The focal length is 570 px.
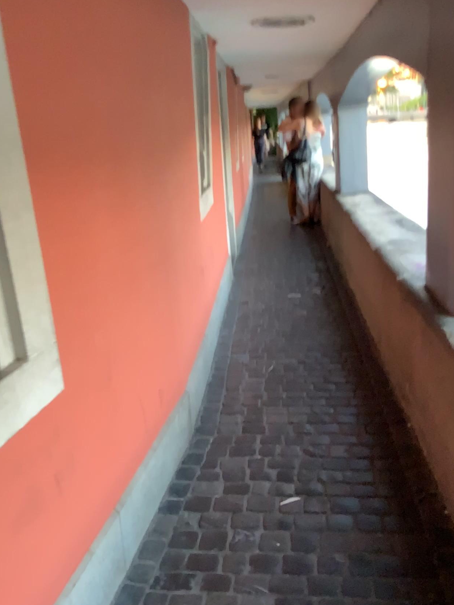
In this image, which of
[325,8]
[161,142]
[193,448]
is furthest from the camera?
[325,8]

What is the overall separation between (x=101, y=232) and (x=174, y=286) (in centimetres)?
83

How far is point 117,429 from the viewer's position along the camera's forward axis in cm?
185

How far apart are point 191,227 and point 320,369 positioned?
108 centimetres

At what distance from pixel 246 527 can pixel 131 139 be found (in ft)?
4.59

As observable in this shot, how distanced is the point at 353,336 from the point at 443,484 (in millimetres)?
1851

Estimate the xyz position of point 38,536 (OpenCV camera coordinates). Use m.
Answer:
(-0.45, 0.56, 1.37)

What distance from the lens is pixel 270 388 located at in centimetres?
306

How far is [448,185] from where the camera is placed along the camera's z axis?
2.07 m

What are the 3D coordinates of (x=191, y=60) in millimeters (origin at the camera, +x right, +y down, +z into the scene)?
(-203, -1385, 3284)

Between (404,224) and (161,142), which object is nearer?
(161,142)

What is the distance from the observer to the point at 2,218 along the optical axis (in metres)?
1.24

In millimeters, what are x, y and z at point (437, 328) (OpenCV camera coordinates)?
(776, 95, 2111)

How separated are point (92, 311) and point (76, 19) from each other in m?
0.79

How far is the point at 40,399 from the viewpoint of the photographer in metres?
1.34

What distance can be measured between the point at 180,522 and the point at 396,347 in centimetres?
134

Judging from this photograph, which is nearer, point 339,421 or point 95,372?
point 95,372

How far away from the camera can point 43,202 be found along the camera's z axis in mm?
1398

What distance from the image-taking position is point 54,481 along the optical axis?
1454 millimetres

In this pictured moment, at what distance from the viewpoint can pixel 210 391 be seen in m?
3.06

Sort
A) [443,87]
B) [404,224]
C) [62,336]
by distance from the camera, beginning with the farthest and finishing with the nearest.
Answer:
[404,224] > [443,87] > [62,336]

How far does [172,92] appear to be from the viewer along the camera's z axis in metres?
2.56

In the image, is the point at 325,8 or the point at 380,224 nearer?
the point at 325,8
